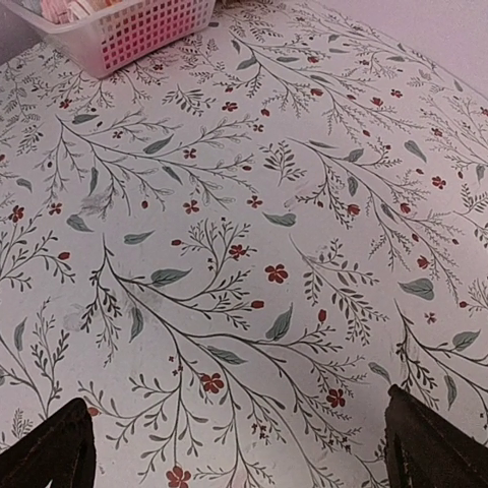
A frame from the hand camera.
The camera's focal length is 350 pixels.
* **lateral correction for the basket located at x=128, y=29:** left
* **the basket located at x=128, y=29 height off gripper centerline, wrist view:** 167 mm up
